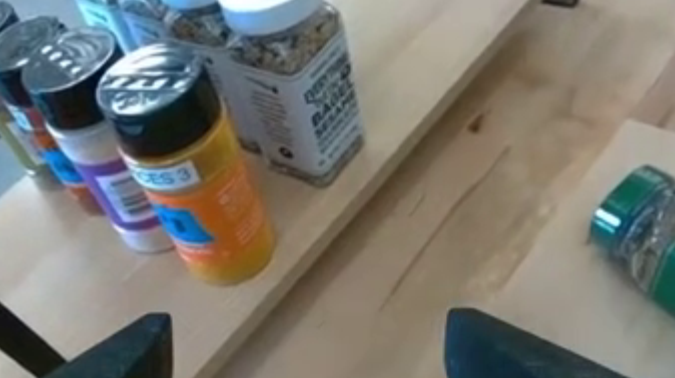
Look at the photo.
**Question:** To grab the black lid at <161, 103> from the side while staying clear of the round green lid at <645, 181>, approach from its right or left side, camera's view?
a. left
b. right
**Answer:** a.

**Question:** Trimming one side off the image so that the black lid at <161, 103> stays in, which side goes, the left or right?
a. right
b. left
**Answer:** a.

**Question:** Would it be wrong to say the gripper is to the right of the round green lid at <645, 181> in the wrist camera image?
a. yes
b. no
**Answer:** a.

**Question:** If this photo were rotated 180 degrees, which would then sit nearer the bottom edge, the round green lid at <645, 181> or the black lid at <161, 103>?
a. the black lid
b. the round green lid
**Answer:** a.

